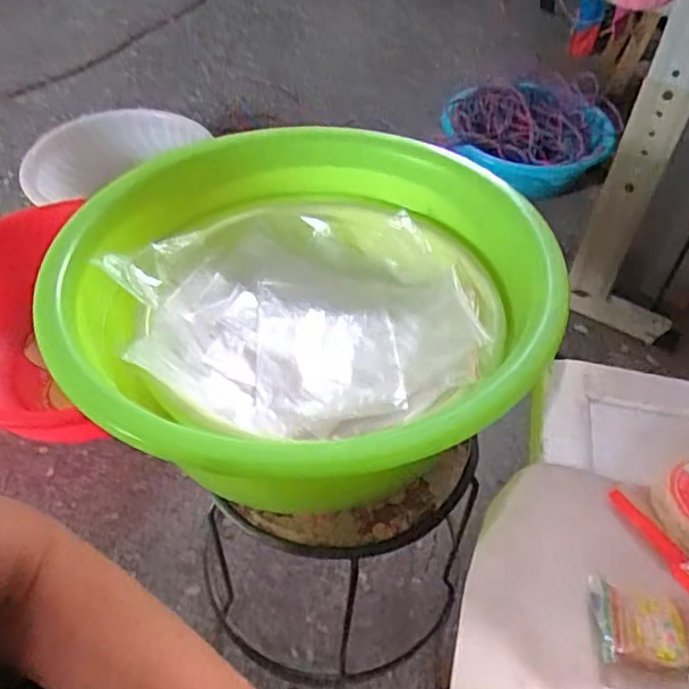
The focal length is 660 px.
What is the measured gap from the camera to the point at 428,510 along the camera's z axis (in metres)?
0.643

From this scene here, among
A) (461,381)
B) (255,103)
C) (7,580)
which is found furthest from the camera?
(255,103)

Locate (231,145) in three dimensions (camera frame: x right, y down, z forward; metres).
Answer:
(-0.135, -0.238, 0.791)

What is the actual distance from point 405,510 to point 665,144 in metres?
0.748

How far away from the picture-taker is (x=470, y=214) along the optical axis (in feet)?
2.419

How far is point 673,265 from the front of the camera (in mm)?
1192

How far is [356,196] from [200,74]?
1287 mm

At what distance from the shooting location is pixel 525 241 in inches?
27.67

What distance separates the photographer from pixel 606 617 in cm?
39.3

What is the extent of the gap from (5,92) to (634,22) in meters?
1.675

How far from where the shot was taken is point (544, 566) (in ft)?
1.396

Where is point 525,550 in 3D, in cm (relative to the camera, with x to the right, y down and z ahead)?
(11.9, 13.6, 43.7)

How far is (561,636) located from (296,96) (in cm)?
160.1

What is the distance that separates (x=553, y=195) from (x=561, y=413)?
121.6 centimetres

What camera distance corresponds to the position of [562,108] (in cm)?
168.5

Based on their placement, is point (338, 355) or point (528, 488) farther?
point (338, 355)

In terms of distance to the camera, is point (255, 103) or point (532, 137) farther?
point (255, 103)

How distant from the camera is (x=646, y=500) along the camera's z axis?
46.1cm

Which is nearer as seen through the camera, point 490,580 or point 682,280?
point 490,580

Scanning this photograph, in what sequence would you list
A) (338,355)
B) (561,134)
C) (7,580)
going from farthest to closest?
(561,134) → (338,355) → (7,580)

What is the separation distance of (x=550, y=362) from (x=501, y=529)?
151mm

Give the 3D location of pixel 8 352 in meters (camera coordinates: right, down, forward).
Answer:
(-0.567, 0.014, 1.115)

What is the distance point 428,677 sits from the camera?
81.5 cm
